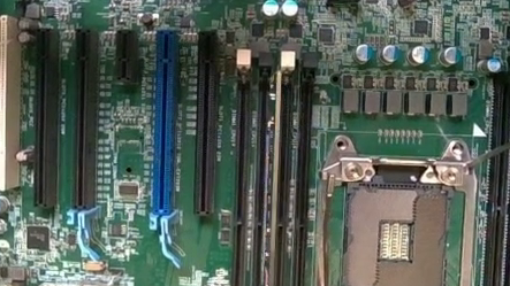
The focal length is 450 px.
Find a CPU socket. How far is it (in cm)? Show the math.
Pixel: (396, 239)
Opposite edges: (315, 239), (474, 247)
Apparent span = √((474 − 315)² + (247 − 239)²) = 159 px
Real span ≈ 7.9 cm
Distance = focal length × real span ÷ apparent span = 450 × 7.9 ÷ 159 = 22.4 cm
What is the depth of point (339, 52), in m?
0.224
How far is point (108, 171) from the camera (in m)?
0.233
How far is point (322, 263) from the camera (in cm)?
22.7
